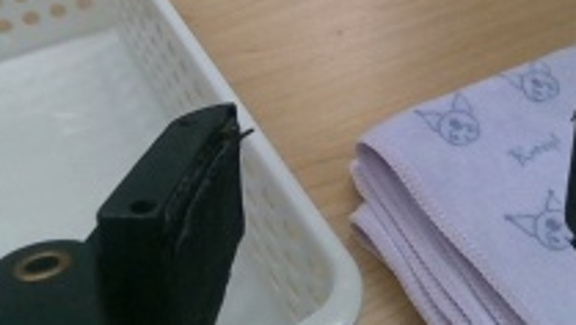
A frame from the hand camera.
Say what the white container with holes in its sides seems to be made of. plastic
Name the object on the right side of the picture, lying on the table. a folded lavender cloth
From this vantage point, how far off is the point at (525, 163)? It's 0.249 m away.
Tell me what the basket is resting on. a light wooden table
